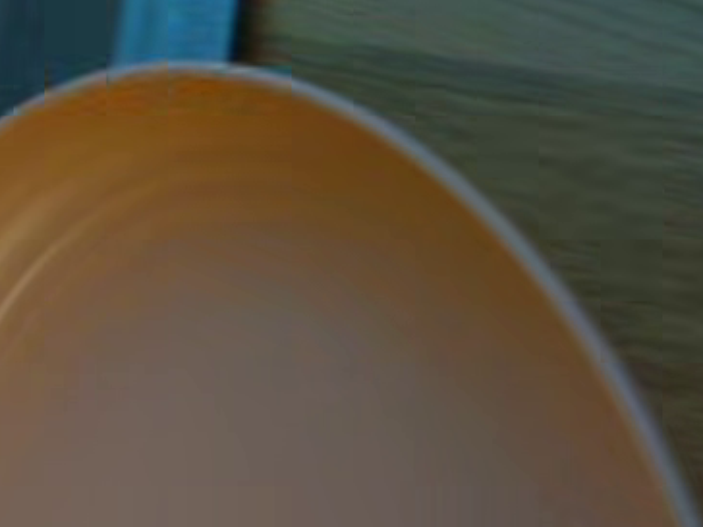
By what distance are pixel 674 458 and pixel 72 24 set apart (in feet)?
0.653

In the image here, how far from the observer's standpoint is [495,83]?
0.772 ft

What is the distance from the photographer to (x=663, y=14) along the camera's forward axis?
21.2 cm

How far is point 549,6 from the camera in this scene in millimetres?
227

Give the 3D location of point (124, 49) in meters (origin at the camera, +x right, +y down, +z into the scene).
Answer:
(-0.057, -0.054, 0.297)

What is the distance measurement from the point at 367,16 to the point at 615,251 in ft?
0.262

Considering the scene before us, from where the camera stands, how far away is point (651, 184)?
0.701ft

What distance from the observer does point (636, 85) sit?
0.707 feet

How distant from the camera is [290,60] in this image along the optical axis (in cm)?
27.0

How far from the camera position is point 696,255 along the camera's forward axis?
0.208m

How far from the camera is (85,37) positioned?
314 millimetres

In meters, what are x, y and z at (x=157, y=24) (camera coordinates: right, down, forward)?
(-0.048, -0.059, 0.287)

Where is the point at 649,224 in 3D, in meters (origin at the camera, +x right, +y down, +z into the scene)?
(0.056, -0.007, 0.214)

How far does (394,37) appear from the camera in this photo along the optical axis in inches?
9.89

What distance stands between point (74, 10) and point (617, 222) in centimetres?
17.1
